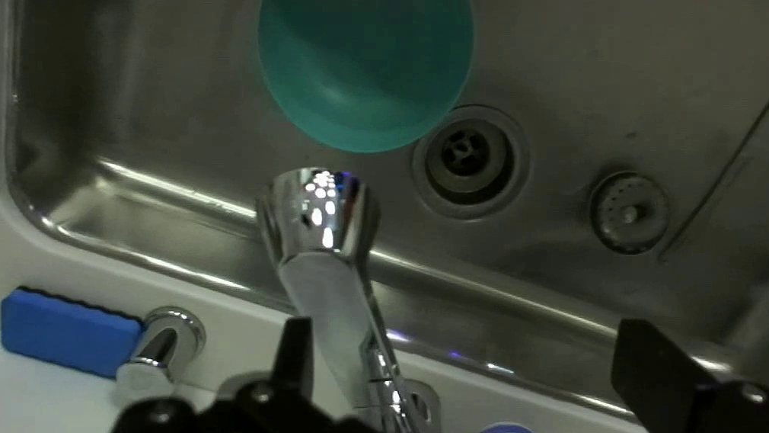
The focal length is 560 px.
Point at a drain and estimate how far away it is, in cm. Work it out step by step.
Pixel: (471, 155)
Edge pixels: (427, 204), (516, 123)
Apparent size = √((516 − 427)² + (204 − 123)²) = 120 px
Physical size ≈ 11.3 cm
Depth = focal length × physical size / apparent size = 560 × 11.3 / 120 = 52.7 cm
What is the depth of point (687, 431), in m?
0.127
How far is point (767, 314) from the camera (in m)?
0.582
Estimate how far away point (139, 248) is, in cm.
47.3
